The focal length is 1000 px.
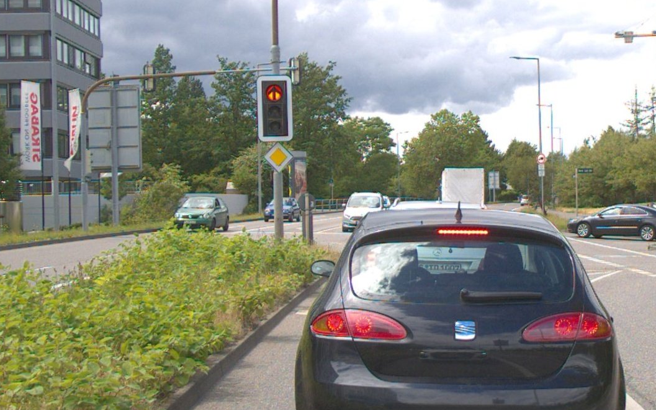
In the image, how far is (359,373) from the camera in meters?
4.77

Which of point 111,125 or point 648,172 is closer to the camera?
point 111,125

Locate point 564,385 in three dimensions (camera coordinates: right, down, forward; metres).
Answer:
(1.11, 0.81, 4.64)

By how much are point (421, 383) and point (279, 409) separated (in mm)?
2953

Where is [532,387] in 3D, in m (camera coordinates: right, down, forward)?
(0.97, 0.82, 4.68)

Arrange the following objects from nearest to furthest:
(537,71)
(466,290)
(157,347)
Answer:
(466,290), (157,347), (537,71)

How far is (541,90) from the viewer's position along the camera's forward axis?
65461 millimetres

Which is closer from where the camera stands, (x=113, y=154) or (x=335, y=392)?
(x=335, y=392)

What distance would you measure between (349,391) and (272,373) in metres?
4.16

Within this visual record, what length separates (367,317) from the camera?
4912mm

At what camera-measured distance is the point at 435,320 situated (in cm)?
479

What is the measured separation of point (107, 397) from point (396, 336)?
2.24m

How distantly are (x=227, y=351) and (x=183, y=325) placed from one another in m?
1.16

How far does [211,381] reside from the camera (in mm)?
8109

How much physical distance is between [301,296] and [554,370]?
1007cm

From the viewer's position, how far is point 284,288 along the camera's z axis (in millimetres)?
13475

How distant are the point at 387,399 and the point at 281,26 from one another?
14.7 m

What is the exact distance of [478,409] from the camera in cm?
467

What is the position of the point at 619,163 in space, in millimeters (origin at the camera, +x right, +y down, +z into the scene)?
(22890, -3133, 77052)

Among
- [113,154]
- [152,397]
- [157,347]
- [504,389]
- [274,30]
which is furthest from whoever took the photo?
[113,154]

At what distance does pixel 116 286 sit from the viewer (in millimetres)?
10729

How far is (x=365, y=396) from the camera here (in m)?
4.81

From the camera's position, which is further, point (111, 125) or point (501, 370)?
point (111, 125)
